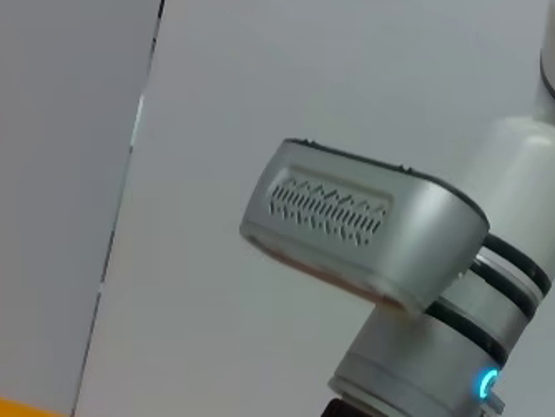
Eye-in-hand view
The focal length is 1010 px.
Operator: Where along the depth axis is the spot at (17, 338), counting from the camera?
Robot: 0.747 m or so.
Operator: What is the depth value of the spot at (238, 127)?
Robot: I'd estimate 0.823 m.
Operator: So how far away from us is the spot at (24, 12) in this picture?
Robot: About 0.678 m from the camera.
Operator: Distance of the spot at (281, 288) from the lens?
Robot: Looks like 0.800 m.
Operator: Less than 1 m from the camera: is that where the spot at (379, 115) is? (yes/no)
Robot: yes
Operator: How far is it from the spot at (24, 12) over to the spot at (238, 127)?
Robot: Roughly 0.207 m.
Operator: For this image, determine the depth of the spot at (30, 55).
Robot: 0.693 m or so.
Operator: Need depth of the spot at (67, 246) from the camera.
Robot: Depth: 0.791 m.
